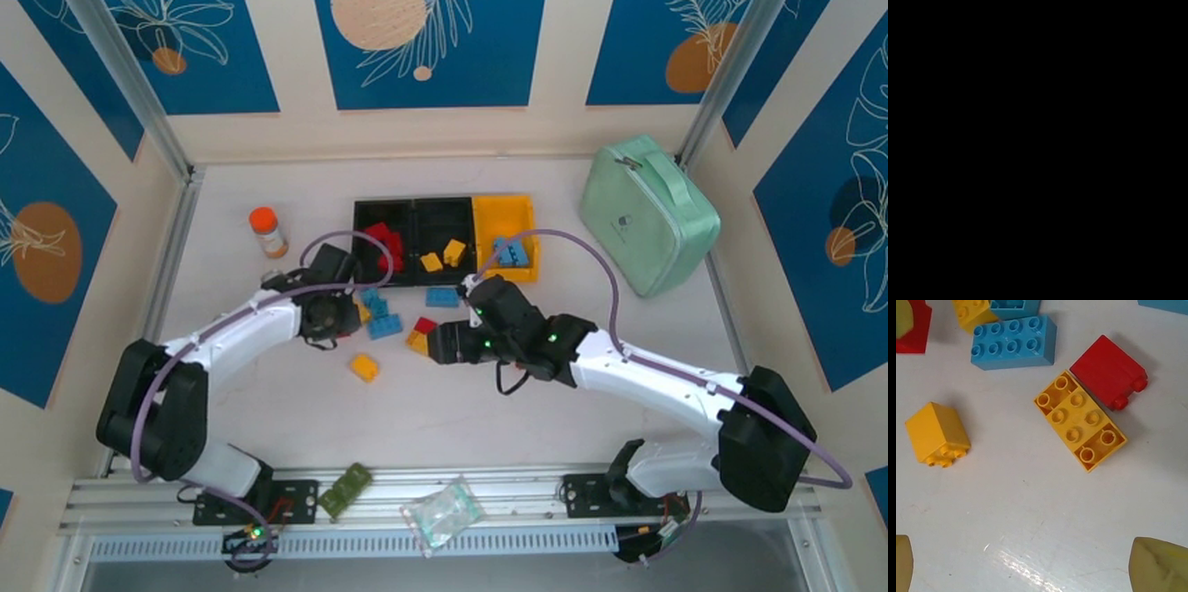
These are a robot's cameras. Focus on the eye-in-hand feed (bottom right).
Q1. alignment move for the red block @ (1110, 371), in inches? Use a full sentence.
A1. For a straight-on approach to the red block @ (1110, 371), shift the end effector 2 inches to the right and 1 inch up.

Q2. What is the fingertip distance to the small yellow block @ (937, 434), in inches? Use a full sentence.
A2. The separation between the fingertips and the small yellow block @ (937, 434) measures 7 inches.

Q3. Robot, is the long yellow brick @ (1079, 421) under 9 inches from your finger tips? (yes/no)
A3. Yes

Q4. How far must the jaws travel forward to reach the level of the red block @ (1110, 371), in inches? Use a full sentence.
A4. Projected onto the approach axis, the distance from the fingertips to the red block @ (1110, 371) comes to 5 inches.

